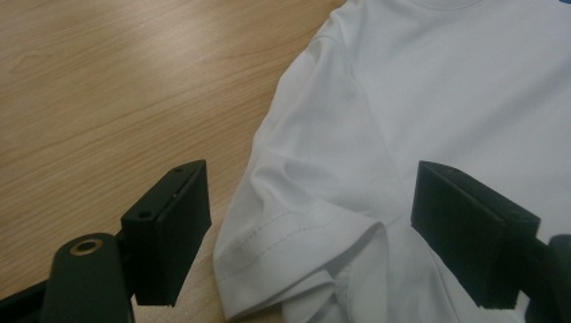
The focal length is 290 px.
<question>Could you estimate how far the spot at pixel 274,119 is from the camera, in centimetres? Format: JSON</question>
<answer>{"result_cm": 13.2}</answer>
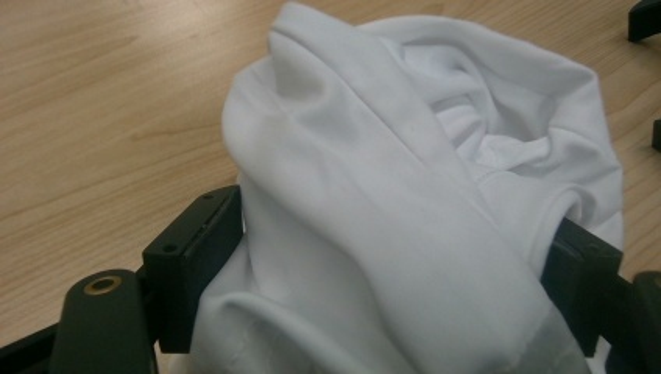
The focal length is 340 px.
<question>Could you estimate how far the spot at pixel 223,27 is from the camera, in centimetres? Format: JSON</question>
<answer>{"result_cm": 18.3}</answer>
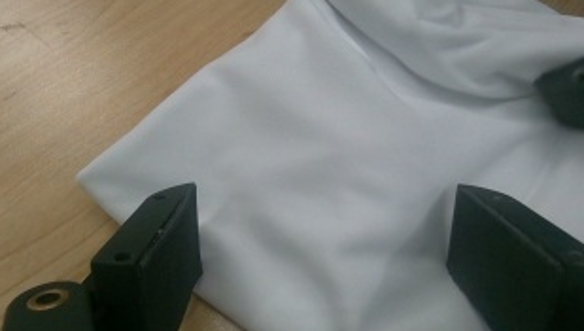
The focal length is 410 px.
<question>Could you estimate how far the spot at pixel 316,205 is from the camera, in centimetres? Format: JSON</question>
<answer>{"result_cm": 9.8}</answer>
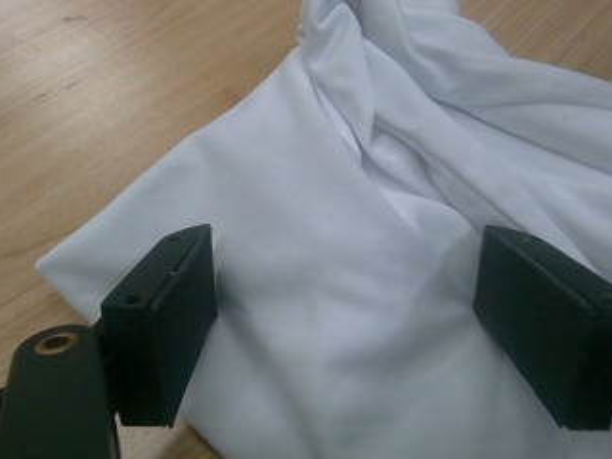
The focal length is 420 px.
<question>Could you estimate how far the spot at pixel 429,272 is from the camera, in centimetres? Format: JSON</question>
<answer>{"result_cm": 9.4}</answer>
